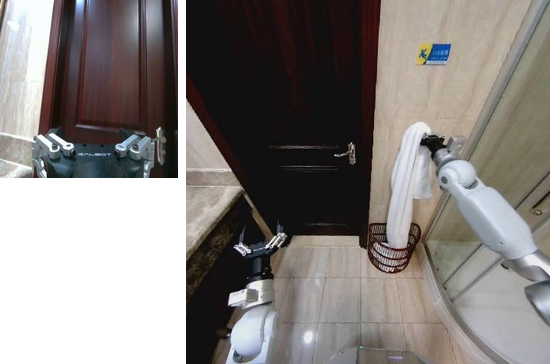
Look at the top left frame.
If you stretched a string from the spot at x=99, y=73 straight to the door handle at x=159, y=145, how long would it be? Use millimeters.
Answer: 470
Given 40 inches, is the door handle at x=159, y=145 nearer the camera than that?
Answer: Yes
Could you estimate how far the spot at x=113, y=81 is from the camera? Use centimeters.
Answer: 80.9
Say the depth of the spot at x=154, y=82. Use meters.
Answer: 0.749
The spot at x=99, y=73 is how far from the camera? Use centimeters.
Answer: 83.9
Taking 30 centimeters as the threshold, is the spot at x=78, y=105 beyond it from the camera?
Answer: Yes
